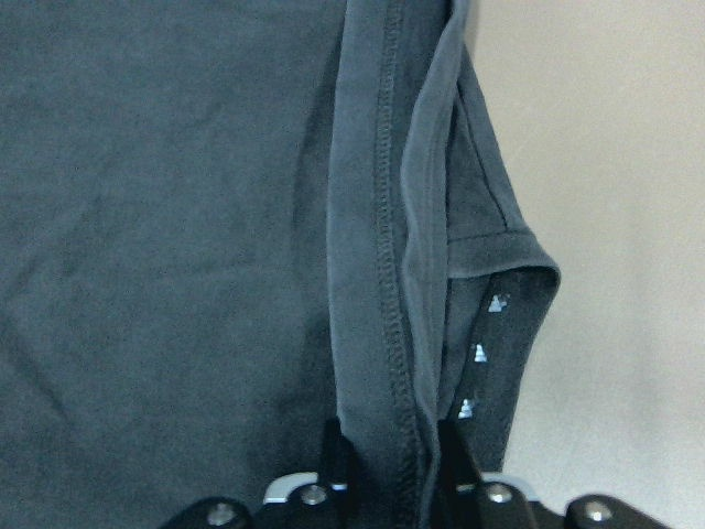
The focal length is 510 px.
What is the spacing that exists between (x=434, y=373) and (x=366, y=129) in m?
0.08

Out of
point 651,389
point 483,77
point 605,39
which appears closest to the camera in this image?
point 651,389

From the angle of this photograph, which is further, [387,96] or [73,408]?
[387,96]

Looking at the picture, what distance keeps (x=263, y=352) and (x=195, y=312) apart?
0.03m

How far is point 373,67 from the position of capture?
7.00 inches

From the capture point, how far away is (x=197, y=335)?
16.1 cm

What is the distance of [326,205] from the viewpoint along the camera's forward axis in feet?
0.58

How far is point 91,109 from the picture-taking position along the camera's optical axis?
180mm

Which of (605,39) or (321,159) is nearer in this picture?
(321,159)

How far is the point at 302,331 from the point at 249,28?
12.1 centimetres

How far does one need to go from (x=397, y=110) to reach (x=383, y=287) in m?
0.06

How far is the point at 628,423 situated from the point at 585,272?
6.0cm

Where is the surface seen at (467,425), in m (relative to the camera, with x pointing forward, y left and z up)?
(0.165, -0.037, -0.053)

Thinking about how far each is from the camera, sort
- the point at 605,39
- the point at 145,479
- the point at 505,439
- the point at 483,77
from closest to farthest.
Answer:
1. the point at 145,479
2. the point at 505,439
3. the point at 483,77
4. the point at 605,39

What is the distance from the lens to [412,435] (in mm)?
135

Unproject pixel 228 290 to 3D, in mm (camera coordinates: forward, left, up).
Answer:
(166, 41, -9)

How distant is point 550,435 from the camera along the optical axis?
185 mm

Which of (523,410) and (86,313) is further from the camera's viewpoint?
(523,410)

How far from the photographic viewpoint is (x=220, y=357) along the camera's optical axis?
160 mm

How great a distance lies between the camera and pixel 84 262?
0.16 meters

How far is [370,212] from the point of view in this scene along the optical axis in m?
0.16

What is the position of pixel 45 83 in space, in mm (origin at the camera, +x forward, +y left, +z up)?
(180, 109, 64)

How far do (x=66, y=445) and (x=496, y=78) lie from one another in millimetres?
228
